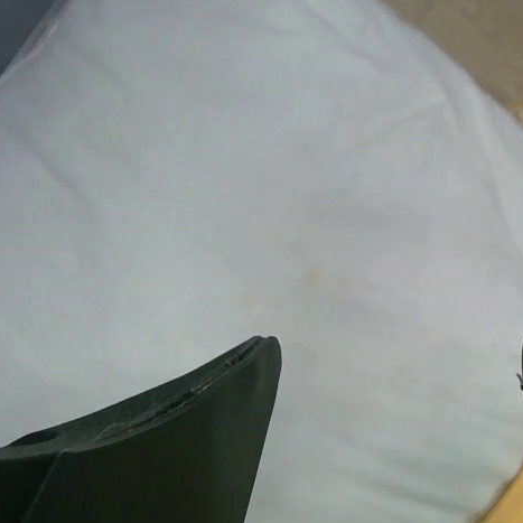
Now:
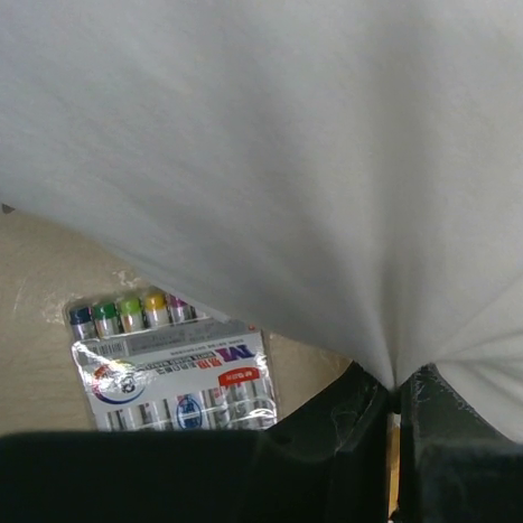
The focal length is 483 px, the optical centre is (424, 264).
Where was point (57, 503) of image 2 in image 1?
on the gripper
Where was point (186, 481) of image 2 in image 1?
on the gripper
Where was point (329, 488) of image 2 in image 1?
on the gripper
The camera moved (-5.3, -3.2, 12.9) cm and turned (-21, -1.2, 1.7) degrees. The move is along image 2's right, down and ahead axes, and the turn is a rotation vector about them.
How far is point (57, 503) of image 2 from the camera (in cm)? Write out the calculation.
Match in image 1: it moves with the camera, so can't triangulate
Estimated depth ≈ 3.0 cm
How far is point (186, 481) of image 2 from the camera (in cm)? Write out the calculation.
Match in image 1: it moves with the camera, so can't triangulate
Estimated depth ≈ 3.1 cm
